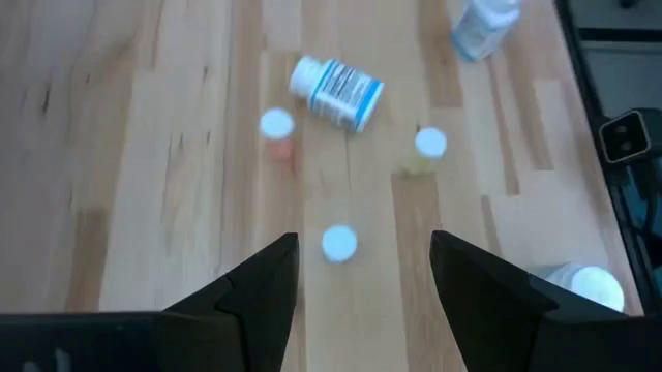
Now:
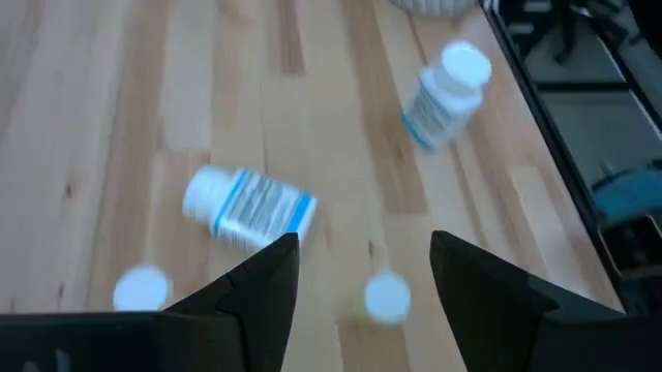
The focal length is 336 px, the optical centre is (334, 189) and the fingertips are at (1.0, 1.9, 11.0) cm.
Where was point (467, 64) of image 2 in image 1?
out of view
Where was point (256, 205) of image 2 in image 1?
[341, 83]
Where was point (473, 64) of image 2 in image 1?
out of view
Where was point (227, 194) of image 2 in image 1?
[321, 75]
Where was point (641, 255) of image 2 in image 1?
[628, 145]
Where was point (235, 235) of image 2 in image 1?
[326, 103]
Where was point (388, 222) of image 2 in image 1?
[432, 111]
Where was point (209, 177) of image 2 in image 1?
[307, 64]
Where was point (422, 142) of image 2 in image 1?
[464, 53]
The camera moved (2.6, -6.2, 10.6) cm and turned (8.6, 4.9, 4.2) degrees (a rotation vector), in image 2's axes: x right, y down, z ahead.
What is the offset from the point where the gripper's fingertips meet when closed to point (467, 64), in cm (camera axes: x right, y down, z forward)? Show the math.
In image 1: out of view, so can't triangulate
Depth by eye ≈ 24.6 cm
Right of the camera ≈ 9.8 cm
Down from the camera ≈ -9.3 cm
Offset = (right, down, depth) − fingertips = (9.8, -9.3, 24.6) − (1.0, 1.9, 11.0) = (8.8, -11.2, 13.6) cm
Would closing now pinch that exact spot? no
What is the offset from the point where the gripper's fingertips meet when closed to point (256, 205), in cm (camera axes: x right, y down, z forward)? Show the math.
In image 1: (341, 83)
Lens distortion: small
Corrected for the turn = (341, 83) rotated by (-8.6, -4.9, -4.2) degrees = (307, 137)
Parallax in y = 137 − 205 = -68 px
Pixels from centre = 137 − 189 = -52 px
Depth = (focal length × move down − pixels from centre × move ahead) / parallax = (336 × (-6.2) − (-52) × 10.6) / (-68) = (-2083.2 − (-551.2)) / (-68) = -1532 / (-68) = 22.5 cm
Right of the camera = (x − centre x) × depth / focal length = (256 − 334) × 22.5 / 336 = -5.2 cm
Down from the camera = (y − centre y) × depth / focal length = (205 − 189) × 22.5 / 336 = 1.1 cm
Offset = (right, down, depth) − fingertips = (-5.2, 1.1, 22.5) − (1.0, 1.9, 11.0) = (-6.2, -0.8, 11.5) cm
Would closing now pinch that exact spot? no
